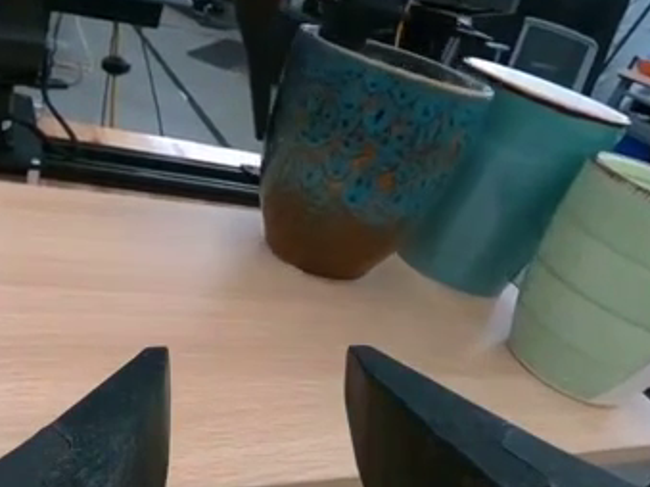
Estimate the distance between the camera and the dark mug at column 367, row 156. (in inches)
11.7 inches
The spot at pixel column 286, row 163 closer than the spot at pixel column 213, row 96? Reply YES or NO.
YES
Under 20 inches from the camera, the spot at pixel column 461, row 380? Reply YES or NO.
YES
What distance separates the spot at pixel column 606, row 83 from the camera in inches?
159.1 inches
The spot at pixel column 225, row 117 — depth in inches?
134.1 inches
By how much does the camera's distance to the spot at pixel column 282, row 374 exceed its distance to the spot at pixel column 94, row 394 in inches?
6.9 inches
